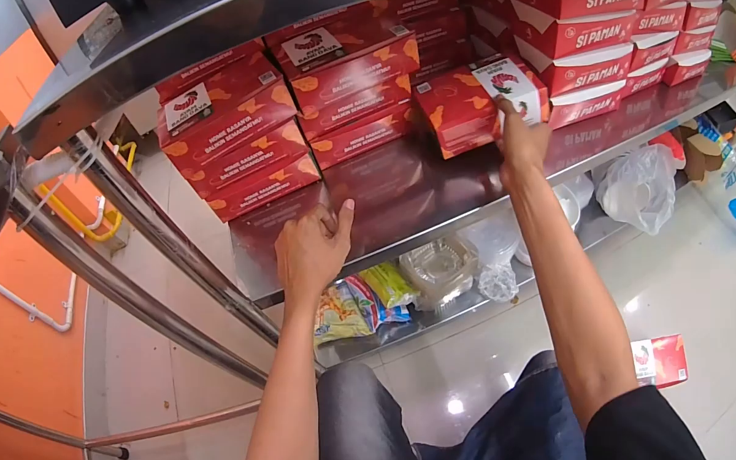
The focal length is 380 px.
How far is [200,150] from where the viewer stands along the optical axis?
42.4cm

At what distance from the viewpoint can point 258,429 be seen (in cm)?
32.3

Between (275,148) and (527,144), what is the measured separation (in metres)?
0.32

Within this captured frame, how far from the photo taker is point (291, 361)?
14.92 inches

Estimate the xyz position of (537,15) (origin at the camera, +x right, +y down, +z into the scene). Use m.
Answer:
(0.232, -0.287, 0.415)

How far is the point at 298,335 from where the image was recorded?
40.4cm

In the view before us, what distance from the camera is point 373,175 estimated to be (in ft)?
2.06

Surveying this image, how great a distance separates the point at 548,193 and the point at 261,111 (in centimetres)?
34.7

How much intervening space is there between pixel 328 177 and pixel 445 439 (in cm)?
67.8

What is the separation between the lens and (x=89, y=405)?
32.99 inches

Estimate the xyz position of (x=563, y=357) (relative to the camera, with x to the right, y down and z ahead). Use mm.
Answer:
(200, 131, 335)

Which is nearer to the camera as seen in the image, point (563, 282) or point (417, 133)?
point (563, 282)

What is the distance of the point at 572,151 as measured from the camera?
1.922 feet

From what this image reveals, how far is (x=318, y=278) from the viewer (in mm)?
439

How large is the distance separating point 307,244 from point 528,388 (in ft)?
1.44

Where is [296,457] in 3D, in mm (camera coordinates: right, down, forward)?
(-66, 215, 307)

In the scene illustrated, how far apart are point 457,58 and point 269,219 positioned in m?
0.45

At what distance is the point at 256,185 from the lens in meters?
0.53

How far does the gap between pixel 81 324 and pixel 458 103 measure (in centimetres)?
126.8
